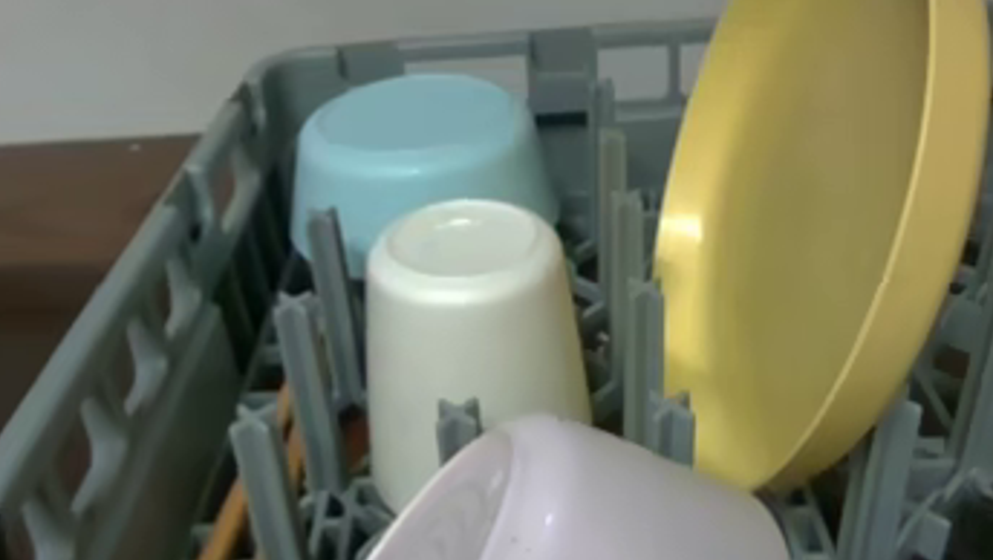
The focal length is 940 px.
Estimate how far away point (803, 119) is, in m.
0.31
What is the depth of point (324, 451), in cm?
31.6
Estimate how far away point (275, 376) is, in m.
0.39
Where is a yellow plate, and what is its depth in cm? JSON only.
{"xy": [824, 180], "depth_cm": 29.0}
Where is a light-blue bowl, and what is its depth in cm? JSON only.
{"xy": [420, 142], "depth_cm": 36.4}
